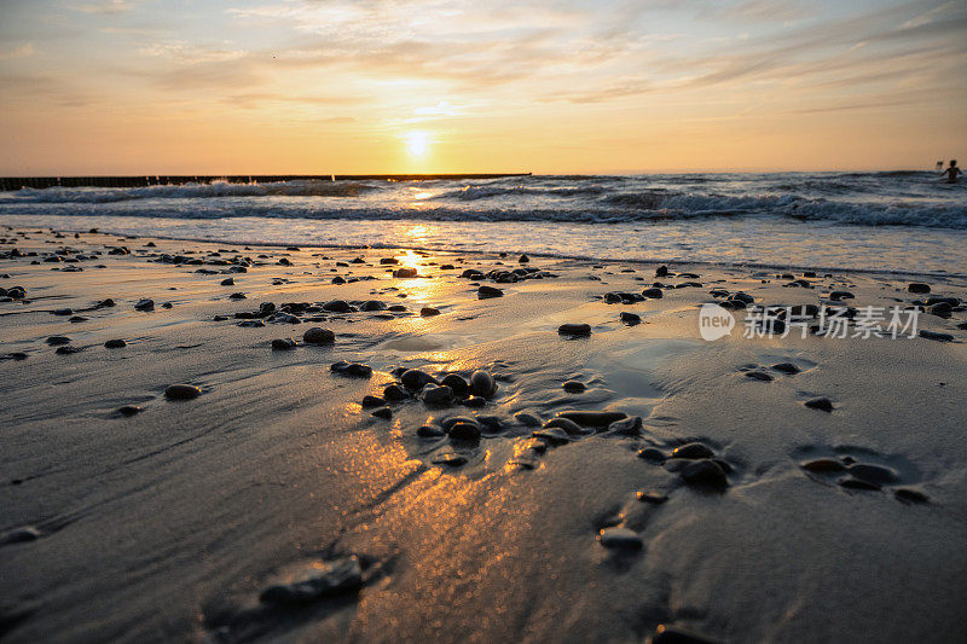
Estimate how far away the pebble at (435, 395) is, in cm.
264.8
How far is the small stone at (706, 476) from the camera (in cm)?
194.5
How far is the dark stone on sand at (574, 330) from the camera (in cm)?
388.9
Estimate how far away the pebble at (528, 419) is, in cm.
245.3
